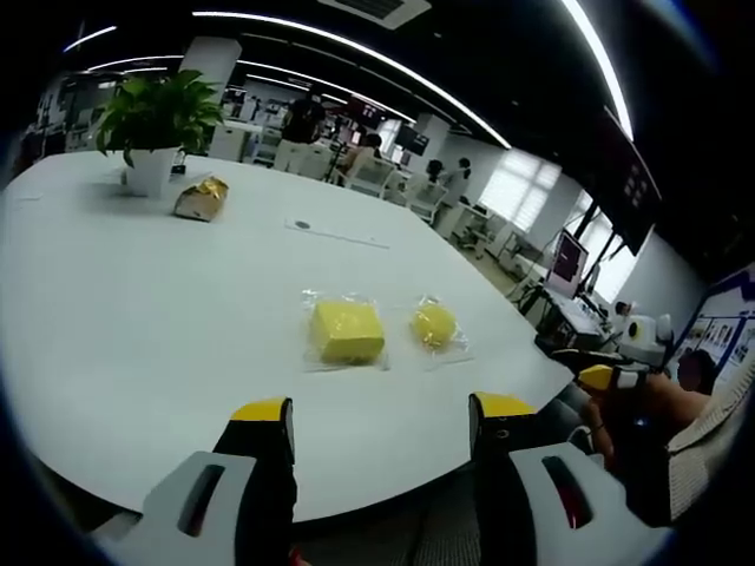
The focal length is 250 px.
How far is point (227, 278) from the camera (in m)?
0.34
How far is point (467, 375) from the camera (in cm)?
39.9
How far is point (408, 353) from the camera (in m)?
0.39
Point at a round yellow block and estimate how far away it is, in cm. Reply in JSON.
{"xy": [433, 324], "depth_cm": 42.3}
